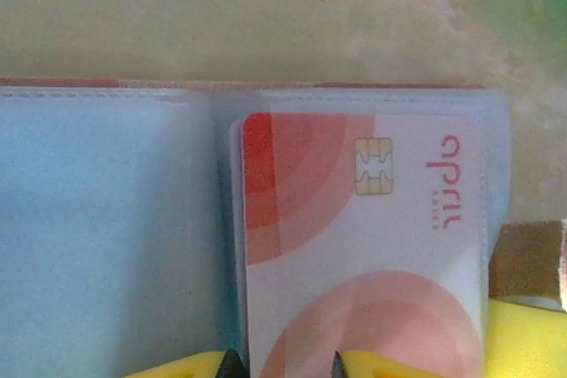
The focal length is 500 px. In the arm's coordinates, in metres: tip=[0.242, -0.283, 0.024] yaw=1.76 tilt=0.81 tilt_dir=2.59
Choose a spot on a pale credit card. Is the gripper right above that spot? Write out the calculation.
Pale credit card: pixel (379, 253)
Where the gripper would land: (283, 344)
Offset right in the picture ≈ 0.018 m
Offset up in the picture ≈ 0.018 m
Picture right, in the arm's axes = (cos(yaw), sin(yaw)) = (cos(1.76), sin(1.76)) = (-0.188, 0.982)
Picture up, in the arm's axes = (-sin(yaw), cos(yaw)) = (-0.982, -0.188)
Move = offset right · picture right + offset up · picture up = 0.018 · (-0.188, 0.982) + 0.018 · (-0.982, -0.188) = (-0.021, 0.014) m
Goal = tip + move = (0.242, -0.283) + (-0.021, 0.014) = (0.221, -0.269) m
Distance to move = √((-0.021)² + 0.014²) = 0.025 m
Lined up (within 0.02 m)? 0.025 ≥ 0.02, so no
